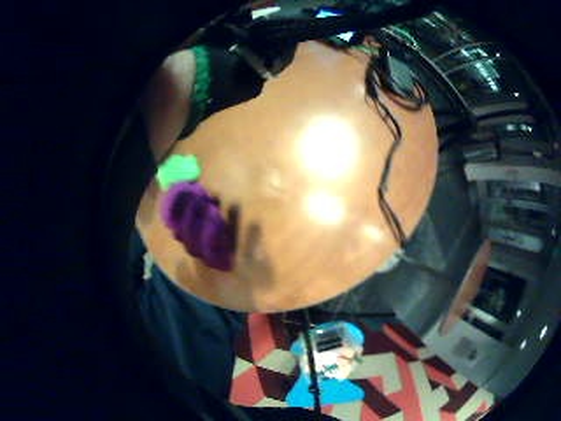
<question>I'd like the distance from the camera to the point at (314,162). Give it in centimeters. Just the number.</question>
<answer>19.0</answer>
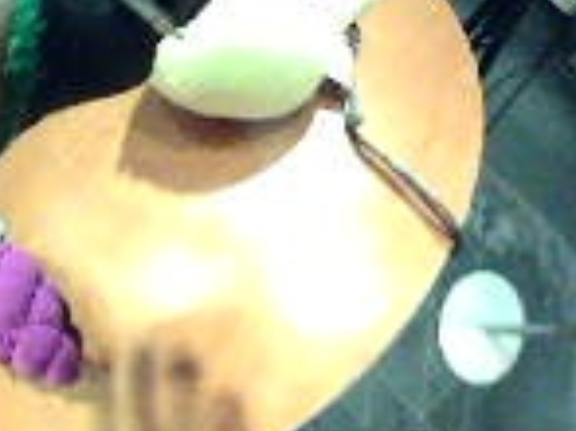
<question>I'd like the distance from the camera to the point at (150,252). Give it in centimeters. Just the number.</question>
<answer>20.6</answer>
